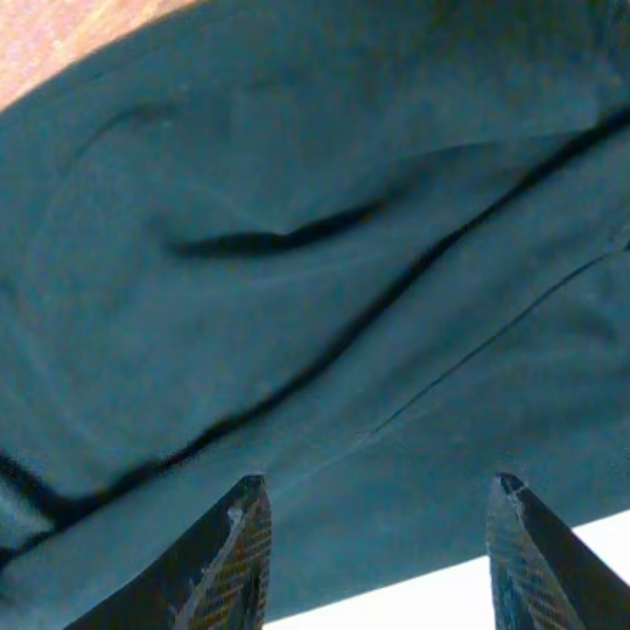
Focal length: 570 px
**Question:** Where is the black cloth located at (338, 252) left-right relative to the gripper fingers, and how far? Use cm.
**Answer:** Left: 1.9 cm.

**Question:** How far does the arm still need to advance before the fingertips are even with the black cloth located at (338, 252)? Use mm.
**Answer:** 170 mm.

